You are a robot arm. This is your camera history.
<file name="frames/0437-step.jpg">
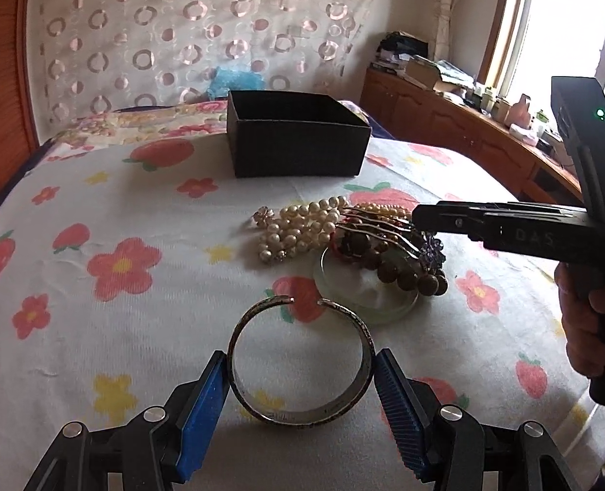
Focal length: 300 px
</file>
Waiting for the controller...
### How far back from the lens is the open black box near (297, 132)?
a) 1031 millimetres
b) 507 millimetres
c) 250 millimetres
c)

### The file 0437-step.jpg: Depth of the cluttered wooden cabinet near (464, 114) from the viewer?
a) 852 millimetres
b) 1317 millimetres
b)

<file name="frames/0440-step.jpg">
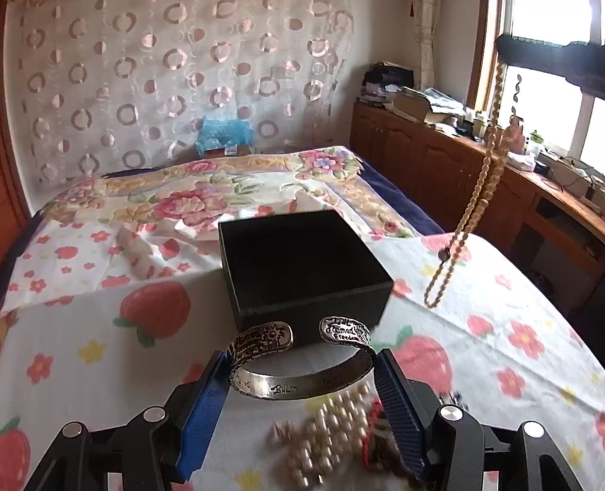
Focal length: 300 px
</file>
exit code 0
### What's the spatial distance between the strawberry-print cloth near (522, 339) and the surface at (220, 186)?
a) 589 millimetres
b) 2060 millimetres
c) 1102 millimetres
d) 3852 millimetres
c)

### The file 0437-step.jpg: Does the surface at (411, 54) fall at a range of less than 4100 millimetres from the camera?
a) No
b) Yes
b)

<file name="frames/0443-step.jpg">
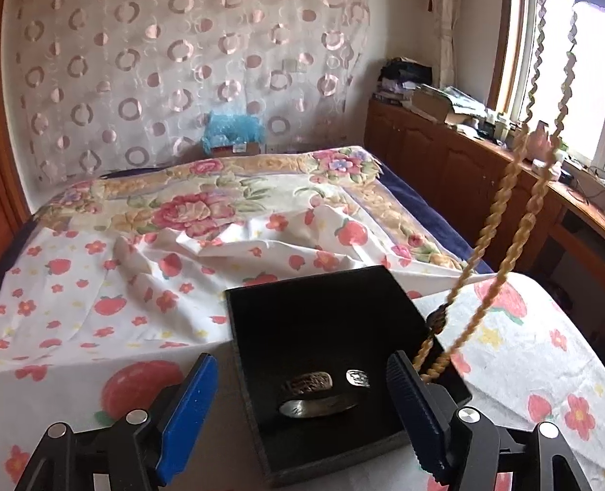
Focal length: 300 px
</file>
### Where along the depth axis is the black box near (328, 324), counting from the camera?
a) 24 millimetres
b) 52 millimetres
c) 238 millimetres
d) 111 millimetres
c)

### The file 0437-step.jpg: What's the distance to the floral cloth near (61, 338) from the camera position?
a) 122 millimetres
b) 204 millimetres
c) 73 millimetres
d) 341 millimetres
a)

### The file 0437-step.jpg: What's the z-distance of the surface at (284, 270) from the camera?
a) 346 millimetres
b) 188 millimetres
b)

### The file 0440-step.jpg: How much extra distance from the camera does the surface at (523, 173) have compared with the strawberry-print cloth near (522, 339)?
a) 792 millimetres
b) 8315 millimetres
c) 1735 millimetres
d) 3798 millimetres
a)

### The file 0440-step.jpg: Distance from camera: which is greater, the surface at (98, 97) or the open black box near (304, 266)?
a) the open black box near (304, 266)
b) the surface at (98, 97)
b)

